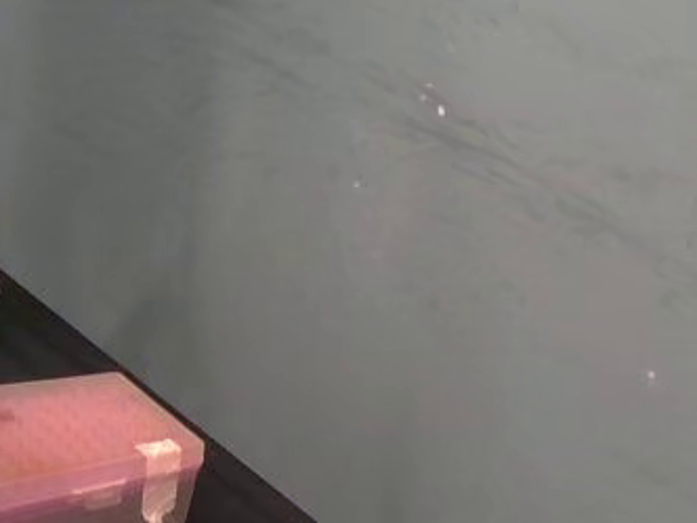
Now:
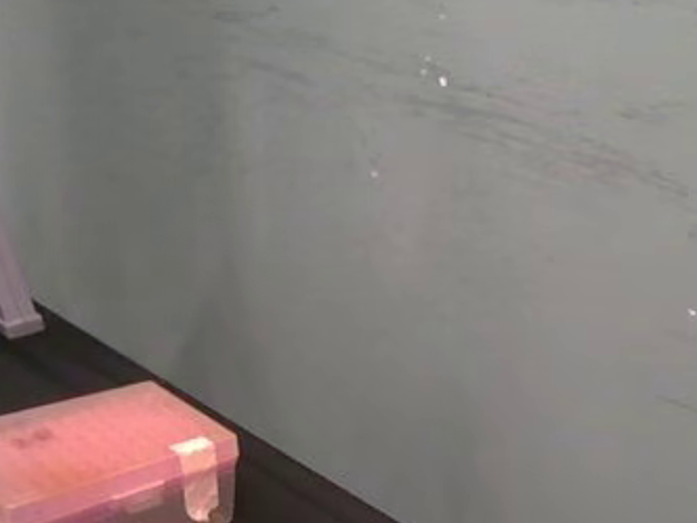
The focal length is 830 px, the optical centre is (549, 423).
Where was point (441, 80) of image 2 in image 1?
[440, 109]
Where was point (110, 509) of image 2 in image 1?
[67, 503]
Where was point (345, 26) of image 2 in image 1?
[350, 37]
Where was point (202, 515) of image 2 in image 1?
[156, 518]
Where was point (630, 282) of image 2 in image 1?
[597, 335]
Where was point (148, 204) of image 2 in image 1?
[112, 173]
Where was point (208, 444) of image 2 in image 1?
[175, 447]
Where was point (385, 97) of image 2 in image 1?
[380, 114]
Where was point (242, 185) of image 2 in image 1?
[217, 173]
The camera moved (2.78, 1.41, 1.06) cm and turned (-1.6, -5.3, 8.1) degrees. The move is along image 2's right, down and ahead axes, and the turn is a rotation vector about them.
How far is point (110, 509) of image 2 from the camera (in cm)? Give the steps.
In image 1: (67, 503)
Lens distortion: small
Corrected for the turn = (67, 503) rotated by (1.6, 5.3, -8.1) degrees = (179, 535)
Shift in x = 179 - 110 = 69 px
Pixels from centre = 179 - 549 = -370 px
Depth = (focal length · move right - pixels from centre · move ahead) / shift = (830 · 2.78 - (-370) · 1.06) / 69 = (2307.4 - (-392.2)) / 69 = 2699.6 / 69 = 39.1 cm
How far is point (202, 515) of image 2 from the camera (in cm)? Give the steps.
In image 1: (156, 518)
Lens distortion: small
Corrected for the turn = (156, 518) rotated by (1.6, 5.3, -8.1) degrees = (262, 538)
Shift in x = 262 - 202 = 60 px
Pixels from centre = 262 - 549 = -287 px
Depth = (focal length · move right - pixels from centre · move ahead) / shift = (830 · 2.78 - (-287) · 1.06) / 60 = (2307.4 - (-304.22)) / 60 = 2611.62 / 60 = 43.5 cm
